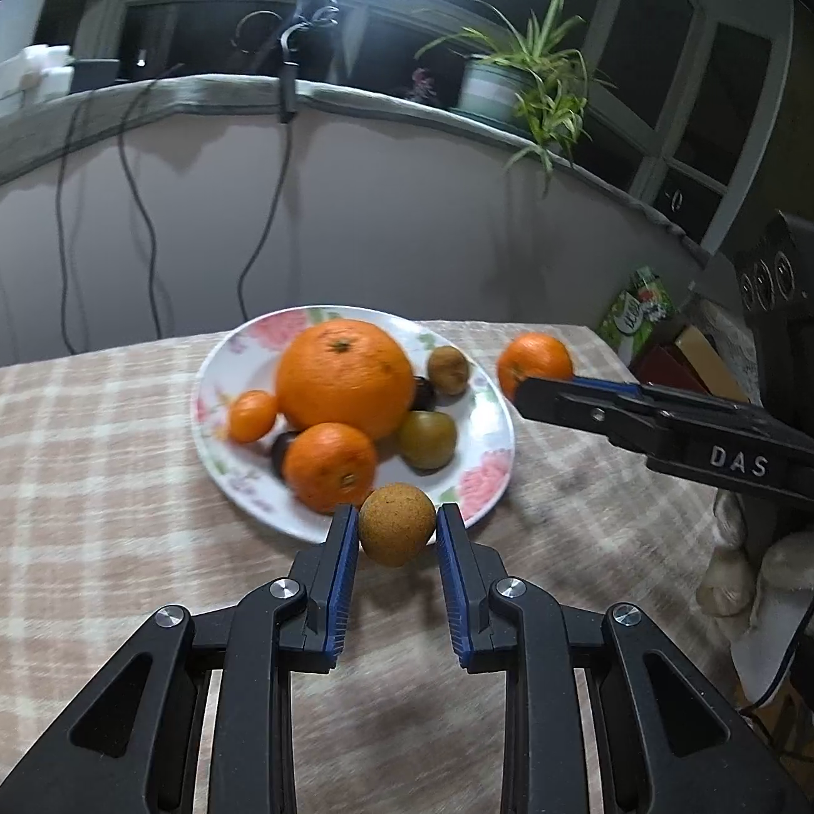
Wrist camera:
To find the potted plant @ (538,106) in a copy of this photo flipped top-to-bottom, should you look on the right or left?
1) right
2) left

1

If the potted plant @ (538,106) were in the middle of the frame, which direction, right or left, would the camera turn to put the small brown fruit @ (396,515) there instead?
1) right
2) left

2

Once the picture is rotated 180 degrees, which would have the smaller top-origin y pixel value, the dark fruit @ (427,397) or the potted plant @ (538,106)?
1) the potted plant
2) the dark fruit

2

